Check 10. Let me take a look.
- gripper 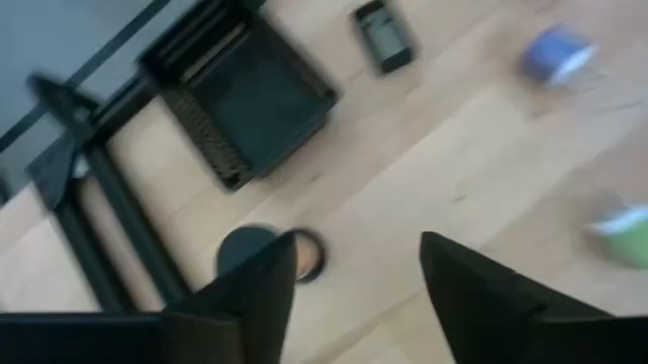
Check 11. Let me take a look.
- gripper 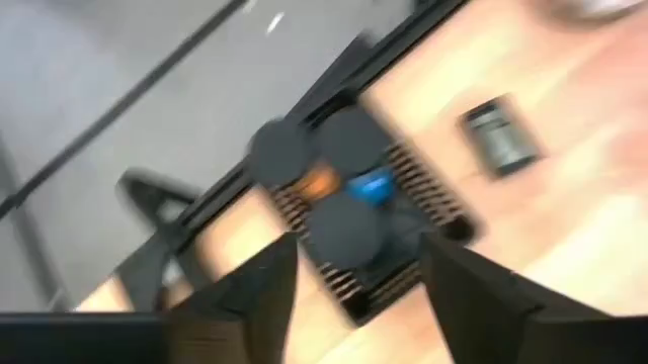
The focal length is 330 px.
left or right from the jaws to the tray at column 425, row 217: right
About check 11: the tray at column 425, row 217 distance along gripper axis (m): 0.11
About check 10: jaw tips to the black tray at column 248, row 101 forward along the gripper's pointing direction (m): 0.22
